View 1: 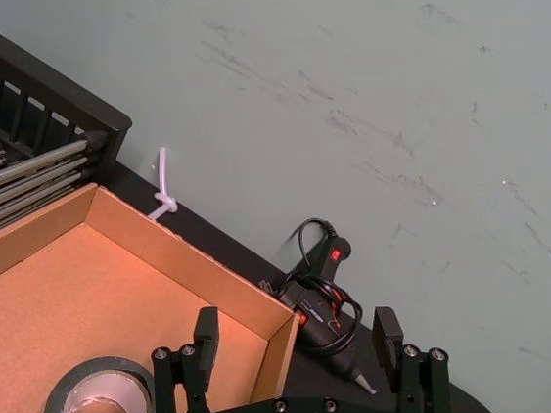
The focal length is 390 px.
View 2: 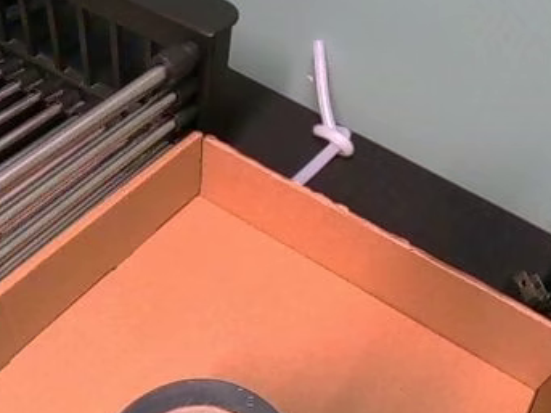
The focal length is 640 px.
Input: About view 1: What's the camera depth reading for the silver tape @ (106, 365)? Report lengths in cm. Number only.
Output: 22.0
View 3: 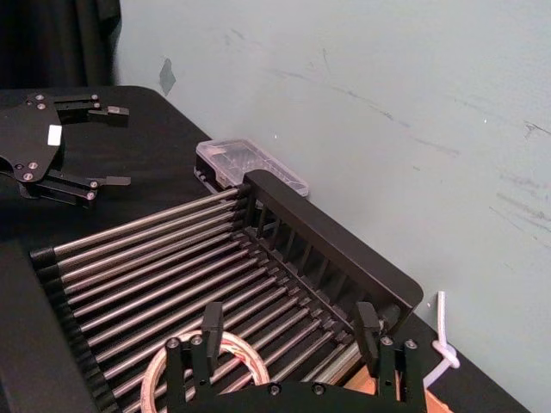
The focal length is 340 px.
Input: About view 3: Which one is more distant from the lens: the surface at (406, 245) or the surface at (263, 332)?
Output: surface at (406, 245)
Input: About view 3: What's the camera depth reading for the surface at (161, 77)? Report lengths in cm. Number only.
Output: 73.4
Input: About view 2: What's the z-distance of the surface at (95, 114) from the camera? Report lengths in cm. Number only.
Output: 25.2
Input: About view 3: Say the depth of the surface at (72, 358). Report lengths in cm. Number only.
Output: 18.5
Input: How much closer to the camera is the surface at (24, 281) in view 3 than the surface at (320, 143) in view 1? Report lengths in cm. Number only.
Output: 15.4
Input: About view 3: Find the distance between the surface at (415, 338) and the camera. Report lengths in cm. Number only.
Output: 34.8
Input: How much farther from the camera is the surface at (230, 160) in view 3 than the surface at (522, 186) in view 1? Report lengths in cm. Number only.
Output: 12.6
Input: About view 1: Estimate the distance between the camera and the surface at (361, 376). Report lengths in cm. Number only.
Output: 33.8
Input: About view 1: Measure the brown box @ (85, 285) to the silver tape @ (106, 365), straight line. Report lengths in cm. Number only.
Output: 8.0
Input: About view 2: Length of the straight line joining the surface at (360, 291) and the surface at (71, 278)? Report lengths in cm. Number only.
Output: 13.2
